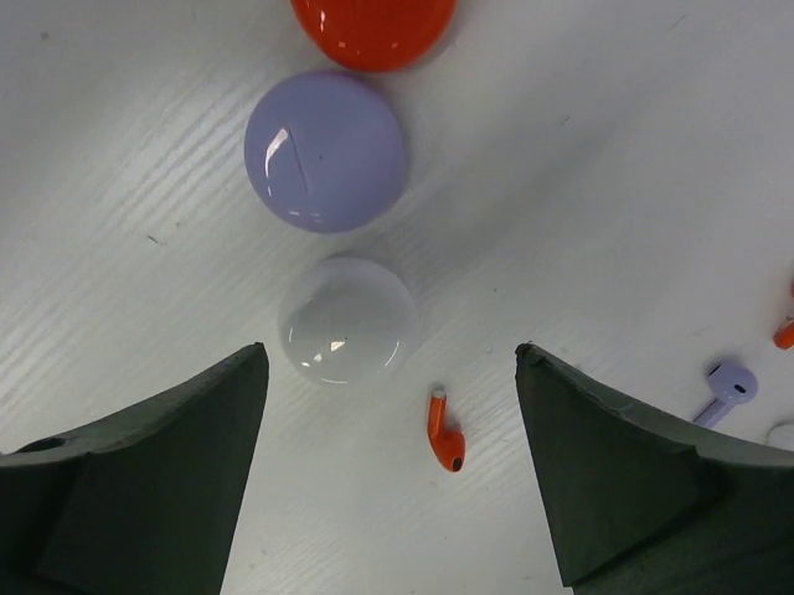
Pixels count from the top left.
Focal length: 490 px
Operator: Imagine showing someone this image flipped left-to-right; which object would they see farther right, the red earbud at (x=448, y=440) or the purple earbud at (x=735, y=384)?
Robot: the red earbud
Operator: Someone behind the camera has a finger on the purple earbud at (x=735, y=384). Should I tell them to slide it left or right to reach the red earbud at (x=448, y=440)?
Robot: left
